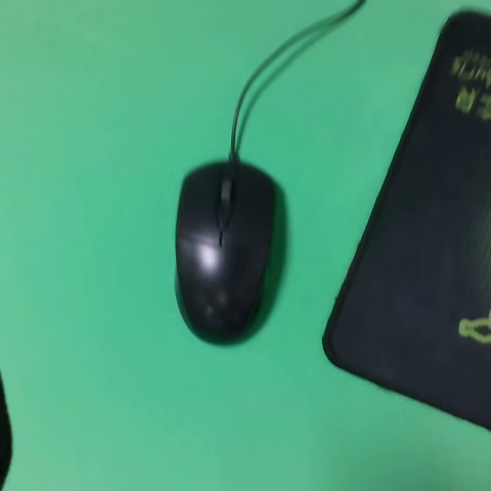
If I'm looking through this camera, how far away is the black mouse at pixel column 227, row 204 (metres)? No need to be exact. 0.36 metres.
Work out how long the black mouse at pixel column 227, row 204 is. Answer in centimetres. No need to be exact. 11 centimetres.
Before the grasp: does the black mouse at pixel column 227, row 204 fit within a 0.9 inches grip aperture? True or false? False.
